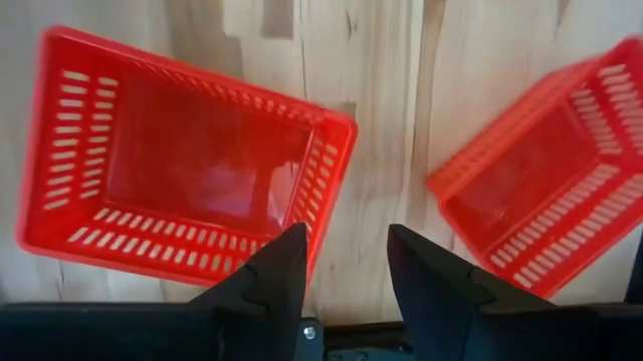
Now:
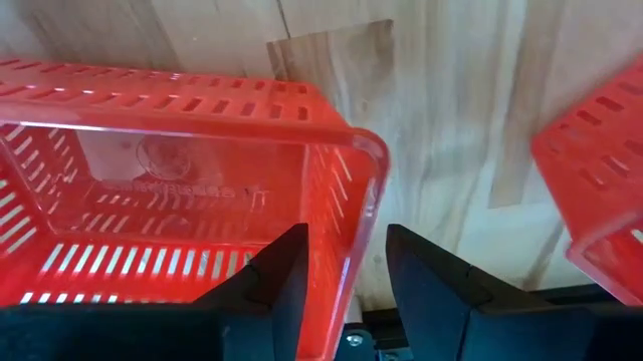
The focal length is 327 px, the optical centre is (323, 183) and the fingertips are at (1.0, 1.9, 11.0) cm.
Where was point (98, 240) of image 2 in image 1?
[136, 210]
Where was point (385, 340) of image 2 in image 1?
[331, 345]
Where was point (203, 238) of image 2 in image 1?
[214, 219]
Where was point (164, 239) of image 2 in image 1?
[185, 217]
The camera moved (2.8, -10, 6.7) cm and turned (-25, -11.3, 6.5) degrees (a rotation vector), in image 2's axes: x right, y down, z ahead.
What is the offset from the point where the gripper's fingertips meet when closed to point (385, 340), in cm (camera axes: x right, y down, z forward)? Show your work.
Match in image 1: (331, 345)
Lens distortion: small
Without the rotation = (331, 345) rotated by (25, 11.3, -6.5) degrees = (403, 187)
Shift in y = 187 − 340 = -153 px
Pixels from centre = 187 − 183 = 4 px
Depth = (focal length × move down − pixels from centre × move ahead) ÷ shift = (327 × (-10) − 4 × 6.7) ÷ (-153) = (-3270 − 26.8) ÷ (-153) = -3296.8 ÷ (-153) = 21.5 cm
Right of the camera = (x − centre x) × depth ÷ focal length = (385 − 323) × 21.5 ÷ 327 = 4.1 cm
Down from the camera = (y − centre y) × depth ÷ focal length = (340 − 183) × 21.5 ÷ 327 = 10.3 cm
From the fingertips = (right, down, depth) − fingertips = (4.1, 10.3, 21.5) − (1.0, 1.9, 11.0) = (3.1, 8.4, 10.5) cm
Would closing now pinch that exact spot? no
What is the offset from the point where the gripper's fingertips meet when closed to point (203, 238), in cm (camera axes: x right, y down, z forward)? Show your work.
Match in image 1: (214, 219)
Lens distortion: small
Without the rotation = (214, 219) rotated by (25, 11.3, -6.5) degrees = (276, 82)
Shift in y = 82 − 238 = -156 px
Pixels from centre = 82 − 183 = -101 px
Depth = (focal length × move down − pixels from centre × move ahead) ÷ shift = (327 × (-10) − (-101) × 6.7) ÷ (-156) = (-3270 − (-676.7)) ÷ (-156) = -2593.3 ÷ (-156) = 16.6 cm
Right of the camera = (x − centre x) × depth ÷ focal length = (203 − 323) × 16.6 ÷ 327 = -6.1 cm
Down from the camera = (y − centre y) × depth ÷ focal length = (238 − 183) × 16.6 ÷ 327 = 2.8 cm
From the fingertips = (right, down, depth) − fingertips = (-6.1, 2.8, 16.6) − (1.0, 1.9, 11.0) = (-7.1, 0.9, 5.6) cm
Would closing now pinch that exact spot? no
